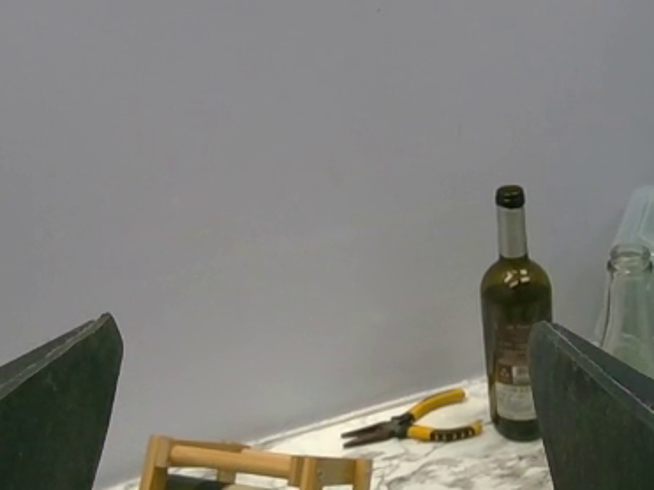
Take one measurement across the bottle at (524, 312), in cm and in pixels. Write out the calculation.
Actual span ≈ 7.0 cm
Edges: (482, 312), (550, 312)
Apparent span = 550 - 482 = 68 px
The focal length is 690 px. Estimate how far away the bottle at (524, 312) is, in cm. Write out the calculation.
Depth = focal length · actual span / apparent span = 690 · 7.0 / 68 = 71.0 cm
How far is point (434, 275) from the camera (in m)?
0.835
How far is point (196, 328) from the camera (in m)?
0.780
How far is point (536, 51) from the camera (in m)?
0.757
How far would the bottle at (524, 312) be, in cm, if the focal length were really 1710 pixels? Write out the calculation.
Depth = focal length · actual span / apparent span = 1710 · 7.0 / 68 = 176.0 cm
